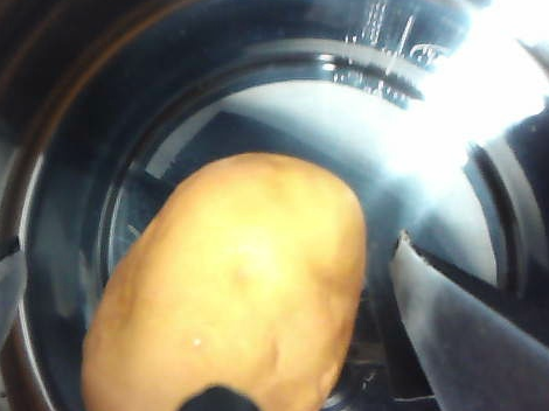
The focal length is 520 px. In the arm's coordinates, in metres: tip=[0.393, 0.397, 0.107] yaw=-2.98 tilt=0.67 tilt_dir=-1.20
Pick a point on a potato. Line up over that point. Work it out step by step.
Potato: pixel (231, 292)
Spot straight below the gripper: (209, 251)
Offset right in the image ~ 0.008 m
Offset up in the image ~ -0.010 m
Image right, in the arm's axes = (cos(yaw), sin(yaw)) = (cos(-2.98), sin(-2.98)) = (-0.987, -0.161)
Image up, in the arm's axes = (-sin(yaw), cos(yaw)) = (0.161, -0.987)
Move = offset right * image right + offset up * image up = 0.008 * (-0.987, -0.161) + (-0.010) * (0.161, -0.987) = (-0.010, 0.009) m
New position = tip + move = (0.393, 0.397) + (-0.010, 0.009) = (0.383, 0.406) m
Distance to move = sqrt((-0.010)**2 + 0.009**2) = 0.013 m
Lined up already (within 0.02 m)? 0.013 < 0.02, so yes
